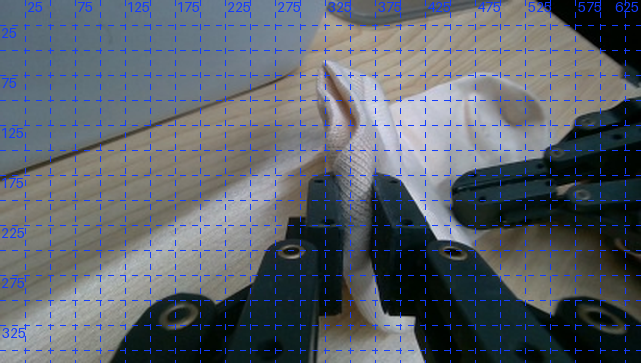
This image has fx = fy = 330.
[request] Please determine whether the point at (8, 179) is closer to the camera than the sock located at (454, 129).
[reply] Yes
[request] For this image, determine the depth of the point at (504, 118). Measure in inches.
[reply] 8.1 inches
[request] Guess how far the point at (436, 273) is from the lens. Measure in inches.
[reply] 2.5 inches
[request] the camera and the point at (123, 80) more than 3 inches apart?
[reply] Yes
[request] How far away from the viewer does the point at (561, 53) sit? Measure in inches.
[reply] 13.7 inches
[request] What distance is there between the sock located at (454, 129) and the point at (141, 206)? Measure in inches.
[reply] 6.6 inches
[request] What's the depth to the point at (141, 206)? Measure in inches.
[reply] 4.6 inches
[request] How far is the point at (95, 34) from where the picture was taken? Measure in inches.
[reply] 3.4 inches
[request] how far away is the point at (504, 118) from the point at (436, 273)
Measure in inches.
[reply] 7.0 inches
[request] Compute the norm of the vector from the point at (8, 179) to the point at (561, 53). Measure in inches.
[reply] 17.9 inches
